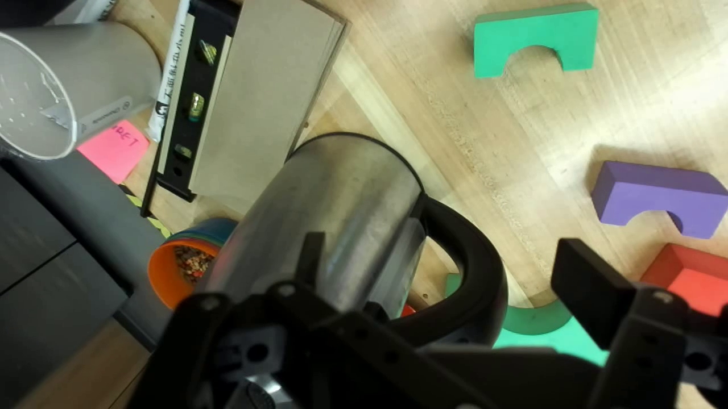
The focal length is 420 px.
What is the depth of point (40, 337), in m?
2.075
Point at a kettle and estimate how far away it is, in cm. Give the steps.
Pixel: (344, 199)
Edge pixels: (251, 207), (503, 268)
Span in the image = √((503 − 251)² + (268 − 207)²) = 259 px
Actual span ≈ 18.7 cm
Depth = focal length × actual span / span in the image = 420 × 18.7 / 259 = 30.3 cm
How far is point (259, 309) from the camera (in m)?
0.110
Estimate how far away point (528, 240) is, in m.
0.392
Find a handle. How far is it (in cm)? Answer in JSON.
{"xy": [463, 320], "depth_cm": 23.3}
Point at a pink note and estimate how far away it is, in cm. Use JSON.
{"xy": [115, 149], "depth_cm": 47.3}
